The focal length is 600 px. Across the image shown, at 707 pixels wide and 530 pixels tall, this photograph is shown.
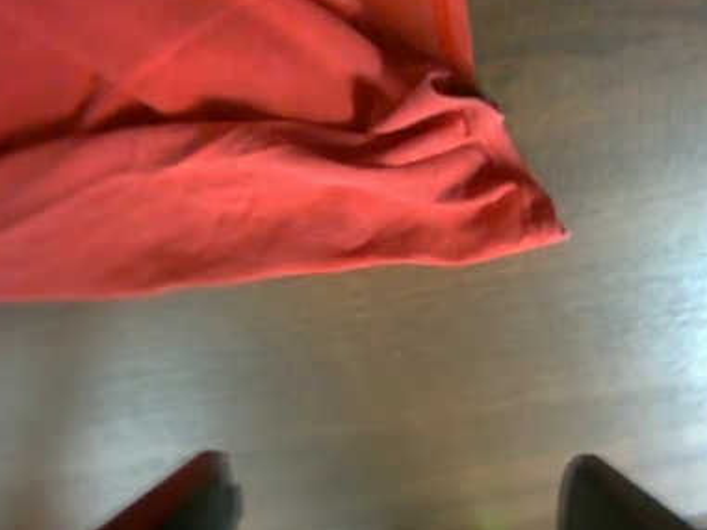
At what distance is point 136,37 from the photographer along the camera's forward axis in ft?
0.918

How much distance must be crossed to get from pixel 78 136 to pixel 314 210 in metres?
0.122

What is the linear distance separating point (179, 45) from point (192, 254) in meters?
0.107

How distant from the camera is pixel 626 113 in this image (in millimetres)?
267

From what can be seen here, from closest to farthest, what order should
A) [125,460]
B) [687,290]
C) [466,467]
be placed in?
[687,290] < [466,467] < [125,460]

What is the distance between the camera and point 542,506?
37.9 centimetres

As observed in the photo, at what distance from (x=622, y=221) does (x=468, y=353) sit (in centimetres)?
10.9

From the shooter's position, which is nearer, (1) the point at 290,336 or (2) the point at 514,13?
(2) the point at 514,13

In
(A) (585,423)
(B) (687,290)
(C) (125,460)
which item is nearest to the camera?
(B) (687,290)

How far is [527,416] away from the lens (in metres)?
0.350

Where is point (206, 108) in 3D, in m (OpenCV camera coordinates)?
(-0.069, -0.075, 0.292)

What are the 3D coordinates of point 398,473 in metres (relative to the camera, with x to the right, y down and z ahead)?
(0.029, 0.133, 0.383)

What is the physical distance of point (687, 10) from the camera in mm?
245

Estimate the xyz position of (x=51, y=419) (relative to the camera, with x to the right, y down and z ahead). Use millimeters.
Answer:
(-197, 101, 406)

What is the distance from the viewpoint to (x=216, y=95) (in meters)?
0.288

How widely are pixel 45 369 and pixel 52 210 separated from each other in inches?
4.63

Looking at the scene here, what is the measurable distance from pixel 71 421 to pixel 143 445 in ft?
0.161

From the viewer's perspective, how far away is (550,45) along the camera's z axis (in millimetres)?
260

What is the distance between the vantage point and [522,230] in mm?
291

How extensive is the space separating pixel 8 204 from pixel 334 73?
18.7cm

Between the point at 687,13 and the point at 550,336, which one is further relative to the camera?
the point at 550,336

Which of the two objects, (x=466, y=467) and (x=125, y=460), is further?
(x=125, y=460)

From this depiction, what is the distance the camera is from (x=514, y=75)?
10.55 inches
